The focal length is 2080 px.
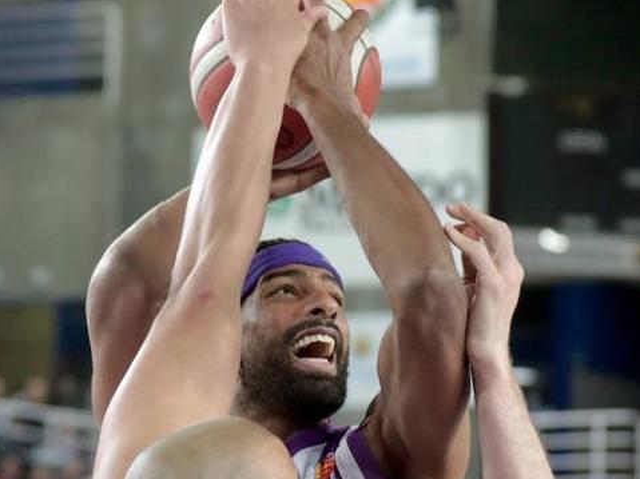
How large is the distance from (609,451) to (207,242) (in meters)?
20.0

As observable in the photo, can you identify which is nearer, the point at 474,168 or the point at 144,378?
the point at 144,378

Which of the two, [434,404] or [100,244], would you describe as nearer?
[434,404]

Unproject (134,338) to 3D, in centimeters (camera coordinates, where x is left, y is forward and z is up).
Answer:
(35, 393, -19)

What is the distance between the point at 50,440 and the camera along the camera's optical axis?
21455mm

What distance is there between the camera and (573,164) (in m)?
20.2

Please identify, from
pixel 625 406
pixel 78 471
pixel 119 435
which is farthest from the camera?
pixel 625 406

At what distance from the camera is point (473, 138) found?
67.1 ft

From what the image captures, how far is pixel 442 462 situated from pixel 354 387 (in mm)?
16508

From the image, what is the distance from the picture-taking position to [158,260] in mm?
3928

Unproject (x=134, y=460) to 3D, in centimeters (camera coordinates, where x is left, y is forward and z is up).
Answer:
(29, 321, -34)

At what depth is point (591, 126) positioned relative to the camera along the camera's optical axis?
67.0 feet

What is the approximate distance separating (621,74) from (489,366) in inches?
692

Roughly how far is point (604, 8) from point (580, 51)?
59 cm

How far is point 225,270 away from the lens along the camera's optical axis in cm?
344

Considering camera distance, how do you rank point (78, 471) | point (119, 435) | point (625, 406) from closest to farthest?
point (119, 435) → point (78, 471) → point (625, 406)

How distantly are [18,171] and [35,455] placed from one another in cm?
425

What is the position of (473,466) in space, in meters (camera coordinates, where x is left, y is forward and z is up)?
(-1.47, 19.81, -2.18)

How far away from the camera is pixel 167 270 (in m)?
3.92

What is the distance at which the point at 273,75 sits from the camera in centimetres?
360

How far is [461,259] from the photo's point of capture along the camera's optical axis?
387 cm

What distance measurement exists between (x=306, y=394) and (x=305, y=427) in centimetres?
8
